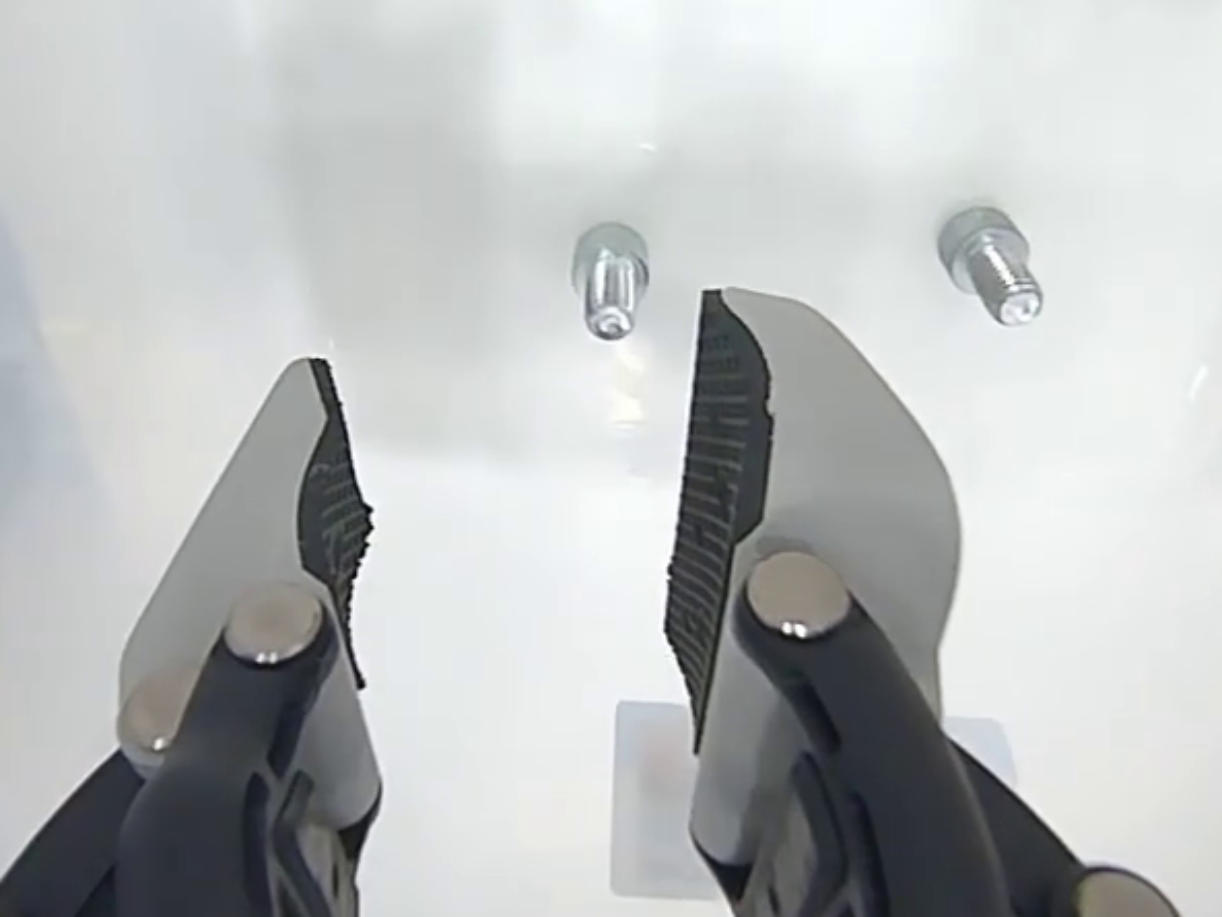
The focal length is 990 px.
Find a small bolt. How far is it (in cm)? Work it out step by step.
Pixel: (606, 285)
Opposite edges: (601, 225), (622, 339)
Apparent size = sqrt((622 - 601)^2 + (339 - 225)^2) = 116 px
True size ≈ 1.9 cm
Depth = focal length * true size / apparent size = 990 * 1.9 / 116 = 16.2 cm
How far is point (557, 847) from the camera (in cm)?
28.3
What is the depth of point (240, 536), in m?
0.100
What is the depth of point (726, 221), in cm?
16.0
